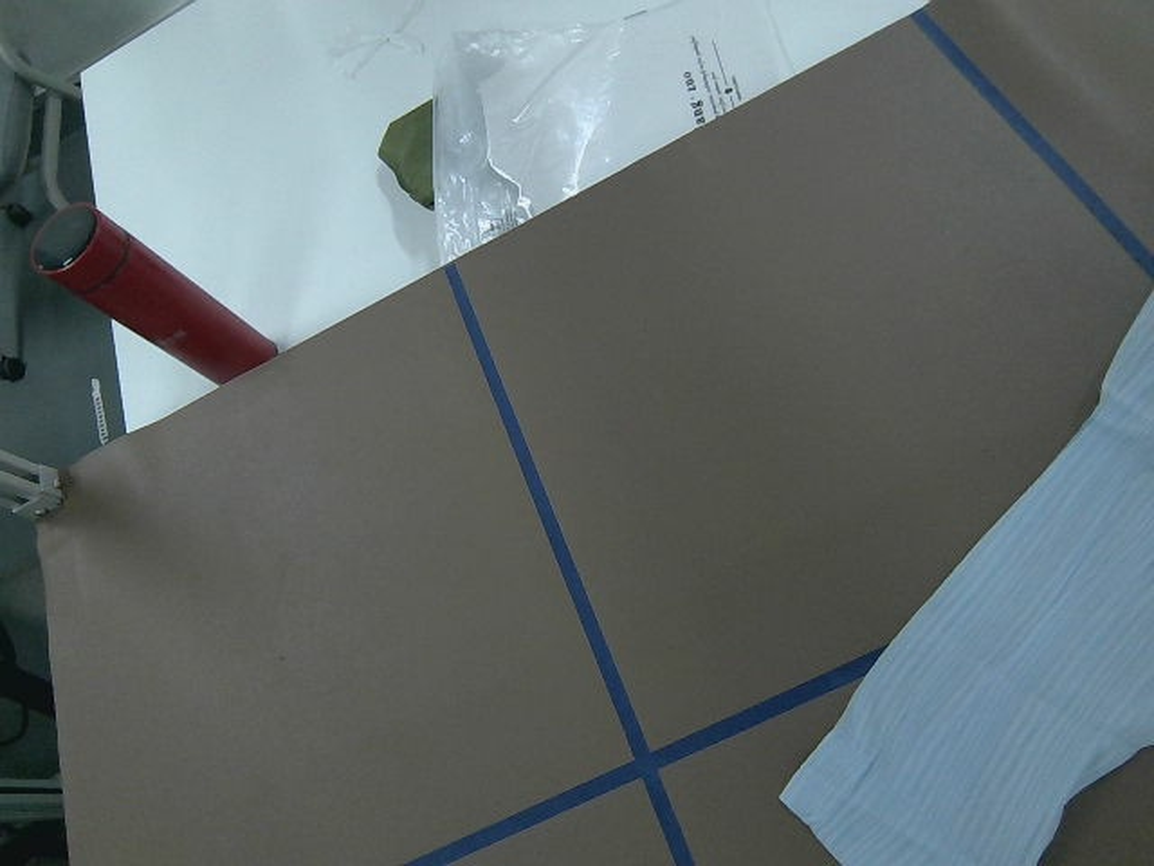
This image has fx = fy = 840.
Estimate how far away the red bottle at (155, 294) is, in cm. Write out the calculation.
Actual size ≈ 6.0 cm
Opposite edges: (131, 329), (174, 269)
Apparent size = √((174 − 131)² + (329 − 269)²) = 74 px
Distance = focal length × actual size ÷ apparent size = 840 × 6.0 ÷ 74 = 68.1 cm
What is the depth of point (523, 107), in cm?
80.5
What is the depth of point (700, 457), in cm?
54.5
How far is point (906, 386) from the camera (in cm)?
52.2
